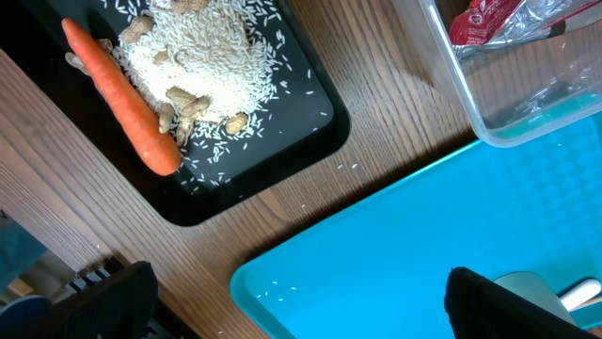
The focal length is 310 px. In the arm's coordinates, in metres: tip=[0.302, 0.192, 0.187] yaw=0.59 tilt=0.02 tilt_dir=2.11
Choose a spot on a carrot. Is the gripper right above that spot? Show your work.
Carrot: at (153, 144)
Where the gripper would land: (301, 115)
Error right in the image ≈ -0.124 m
Error up in the image ≈ -0.019 m
Image right, in the arm's axes = (cos(yaw), sin(yaw)) = (cos(0.59), sin(0.59)) = (0.831, 0.556)
Image up, in the arm's axes = (-sin(yaw), cos(yaw)) = (-0.556, 0.831)
Move = error right × image right + error up × image up = -0.124 × (0.831, 0.556) + (-0.019) × (-0.556, 0.831) = (-0.092, -0.085) m
Target = tip + move = (0.302, 0.192) + (-0.092, -0.085) = (0.210, 0.107) m
Distance to move = √((-0.092)² + (-0.085)²) = 0.125 m
Lined up (within 0.02 m)? 0.125 ≥ 0.02, so no
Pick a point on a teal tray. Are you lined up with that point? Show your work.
Teal tray: at (494, 212)
Where the gripper would land: (301, 115)
Error right in the image ≈ 0.198 m
Error up in the image ≈ -0.100 m
Image right, in the arm's axes = (cos(yaw), sin(yaw)) = (cos(0.59), sin(0.59)) = (0.831, 0.556)
Image up, in the arm's axes = (-sin(yaw), cos(yaw)) = (-0.556, 0.831)
Move = error right × image right + error up × image up = 0.198 × (0.831, 0.556) + (-0.100) × (-0.556, 0.831) = (0.220, 0.027) m
Target = tip + move = (0.302, 0.192) + (0.220, 0.027) = (0.522, 0.219) m
Distance to move = √(0.220² + 0.027²) = 0.222 m
Lined up (within 0.02 m)? 0.222 ≥ 0.02, so no
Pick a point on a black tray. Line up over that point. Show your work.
Black tray: at (304, 135)
Where the gripper would land: (301, 115)
Error right in the image ≈ 0.002 m
Error up in the image ≈ -0.020 m
Image right, in the arm's axes = (cos(yaw), sin(yaw)) = (cos(0.59), sin(0.59)) = (0.831, 0.556)
Image up, in the arm's axes = (-sin(yaw), cos(yaw)) = (-0.556, 0.831)
Move = error right × image right + error up × image up = 0.002 × (0.831, 0.556) + (-0.020) × (-0.556, 0.831) = (0.013, -0.016) m
Target = tip + move = (0.302, 0.192) + (0.013, -0.016) = (0.315, 0.176) m
Distance to move = √(0.013² + (-0.016)²) = 0.021 m
Lined up to begin with (within 0.02 m)? 0.021 ≥ 0.02, so no
